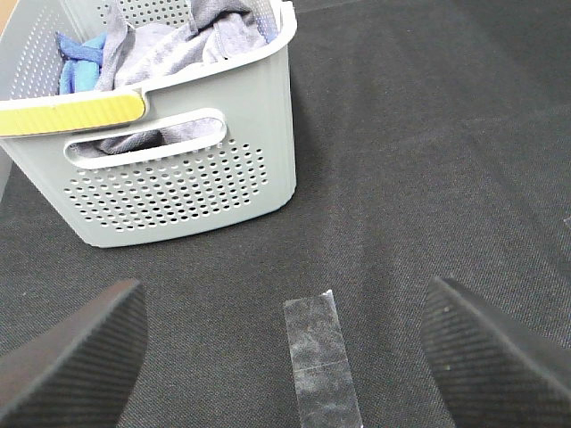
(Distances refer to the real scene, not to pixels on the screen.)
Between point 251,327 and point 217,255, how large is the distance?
0.08 metres

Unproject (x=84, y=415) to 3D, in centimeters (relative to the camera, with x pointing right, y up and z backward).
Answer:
(-3.9, -4.3, -8.6)

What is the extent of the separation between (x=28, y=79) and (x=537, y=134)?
53.8 centimetres

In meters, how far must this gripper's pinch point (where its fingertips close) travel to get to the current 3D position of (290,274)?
0.29

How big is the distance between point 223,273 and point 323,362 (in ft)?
0.41

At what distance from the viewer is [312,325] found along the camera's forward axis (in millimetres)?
373

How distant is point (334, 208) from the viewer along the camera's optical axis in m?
0.45

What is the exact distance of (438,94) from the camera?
0.55 m

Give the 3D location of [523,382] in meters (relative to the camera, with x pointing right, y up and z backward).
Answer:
(0.041, -0.033, -0.077)

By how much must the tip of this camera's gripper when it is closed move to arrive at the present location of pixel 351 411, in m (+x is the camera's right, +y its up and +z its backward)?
(0.050, -0.128, -0.207)

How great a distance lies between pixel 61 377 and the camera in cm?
7.7

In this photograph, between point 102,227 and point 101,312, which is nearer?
point 101,312

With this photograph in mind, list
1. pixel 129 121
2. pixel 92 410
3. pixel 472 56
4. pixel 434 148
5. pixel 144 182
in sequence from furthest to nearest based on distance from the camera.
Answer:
pixel 472 56
pixel 434 148
pixel 144 182
pixel 129 121
pixel 92 410

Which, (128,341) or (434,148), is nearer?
(128,341)

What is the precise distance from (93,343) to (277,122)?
0.29 metres

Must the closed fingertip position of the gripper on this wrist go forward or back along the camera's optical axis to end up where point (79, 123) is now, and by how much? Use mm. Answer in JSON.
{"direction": "forward", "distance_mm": 186}

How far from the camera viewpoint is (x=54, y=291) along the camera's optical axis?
1.379ft

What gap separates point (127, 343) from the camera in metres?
0.11

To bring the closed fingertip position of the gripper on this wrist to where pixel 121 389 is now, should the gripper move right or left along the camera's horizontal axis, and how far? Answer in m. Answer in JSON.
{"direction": "left", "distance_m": 0.038}

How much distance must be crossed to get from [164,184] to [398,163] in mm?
252

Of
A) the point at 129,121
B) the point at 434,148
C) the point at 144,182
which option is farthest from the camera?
the point at 434,148

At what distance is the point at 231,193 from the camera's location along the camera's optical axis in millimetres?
407

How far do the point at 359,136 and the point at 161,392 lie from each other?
33.4cm

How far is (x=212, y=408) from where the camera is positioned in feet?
1.11

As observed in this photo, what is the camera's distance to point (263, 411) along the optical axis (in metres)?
0.33

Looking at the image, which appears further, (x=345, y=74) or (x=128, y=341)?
(x=345, y=74)

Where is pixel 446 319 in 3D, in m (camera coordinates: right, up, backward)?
(0.039, -0.030, -0.106)
